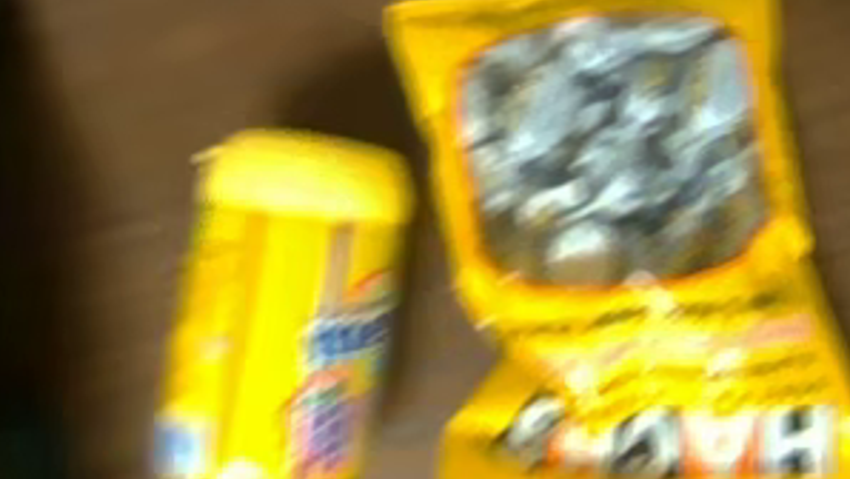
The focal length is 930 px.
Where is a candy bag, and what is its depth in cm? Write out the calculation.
Position in the image: (666, 429)
Edges: (456, 287), (811, 245)
Span in the image = √((811 − 456)² + (287 − 245)²) = 357 px
Real span ≈ 9.2 cm
Depth = focal length × real span / span in the image = 930 × 9.2 / 357 = 24.0 cm
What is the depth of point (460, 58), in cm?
26.2
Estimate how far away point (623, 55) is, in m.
0.249
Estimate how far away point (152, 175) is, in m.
0.305
